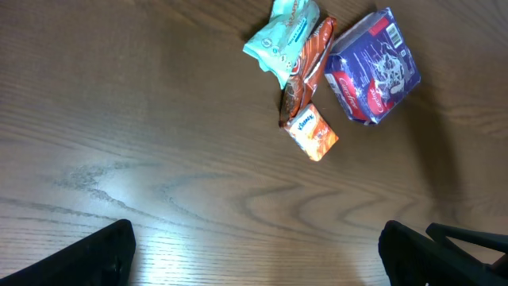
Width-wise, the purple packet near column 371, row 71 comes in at 0.13 m.
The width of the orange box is 0.05 m.
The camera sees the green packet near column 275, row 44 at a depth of 0.33 m.
